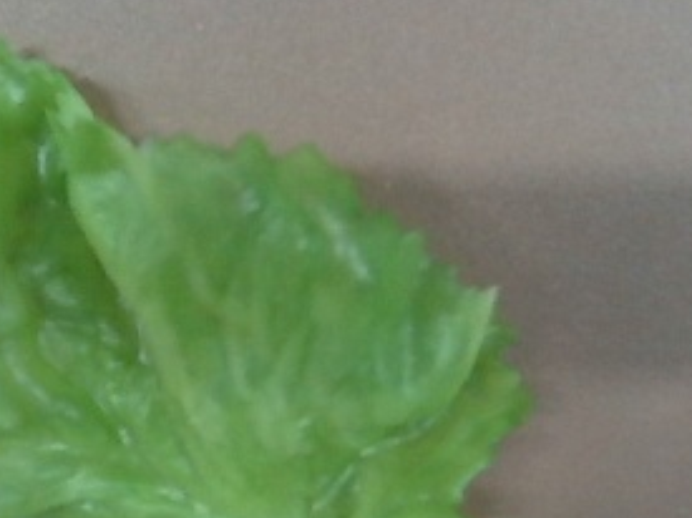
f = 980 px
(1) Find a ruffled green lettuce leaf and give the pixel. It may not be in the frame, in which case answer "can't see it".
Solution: (99,471)
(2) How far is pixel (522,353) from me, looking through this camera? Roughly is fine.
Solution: About 15 centimeters.
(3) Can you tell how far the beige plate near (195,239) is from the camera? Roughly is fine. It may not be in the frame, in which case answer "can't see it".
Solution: can't see it
